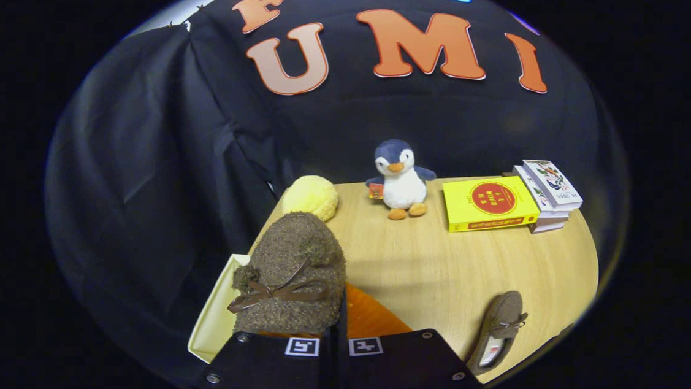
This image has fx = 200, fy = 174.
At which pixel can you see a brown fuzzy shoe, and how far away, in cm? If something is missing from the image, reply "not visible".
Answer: (290, 280), 11.6 centimetres
